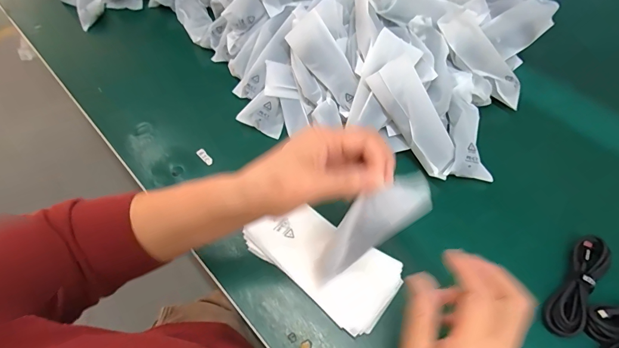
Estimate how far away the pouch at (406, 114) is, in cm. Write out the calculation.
Opposite edges: (372, 73), (445, 179)
Physical size ≈ 15.1 cm
Apparent size = √((445 - 372)² + (179 - 73)²) = 129 px
Focal length ≈ 360 px
Distance = focal length · physical size / apparent size = 360 · 15.1 / 129 = 42.1 cm
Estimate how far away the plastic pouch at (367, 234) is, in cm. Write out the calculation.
Opposite edges: (316, 265), (429, 187)
Physical size ≈ 12.3 cm
Apparent size = √((429 - 316)² + (265 - 187)²) = 137 px
Distance = focal length · physical size / apparent size = 360 · 12.3 / 137 = 32.3 cm
